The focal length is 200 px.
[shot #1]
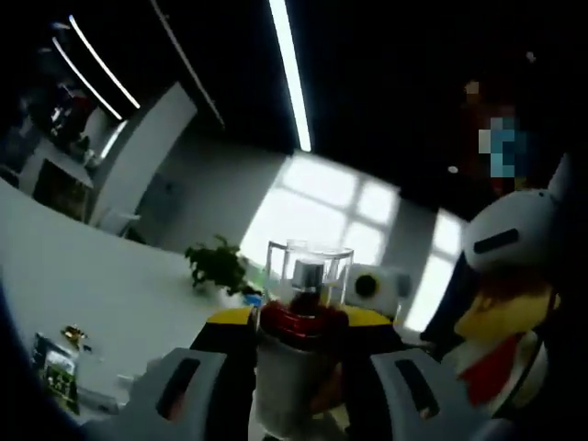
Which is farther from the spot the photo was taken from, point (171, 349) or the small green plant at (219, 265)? The small green plant at (219, 265).
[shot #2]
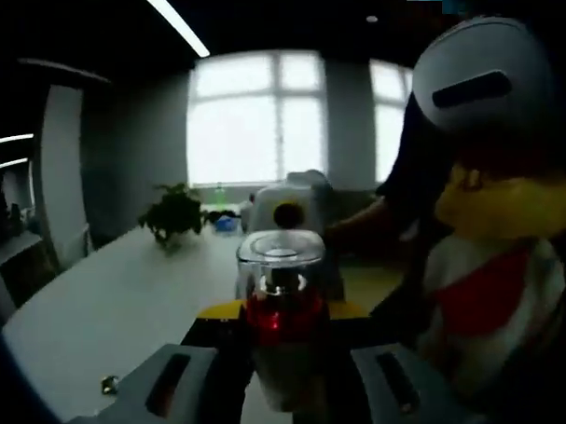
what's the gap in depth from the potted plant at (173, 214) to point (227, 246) ~13 cm.
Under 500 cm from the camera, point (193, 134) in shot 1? Yes.
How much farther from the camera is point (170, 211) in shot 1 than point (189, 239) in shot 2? 172 cm.
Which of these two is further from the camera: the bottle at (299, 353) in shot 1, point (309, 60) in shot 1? Point (309, 60) in shot 1.
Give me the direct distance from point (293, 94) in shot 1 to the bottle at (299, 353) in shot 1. ~209 cm.
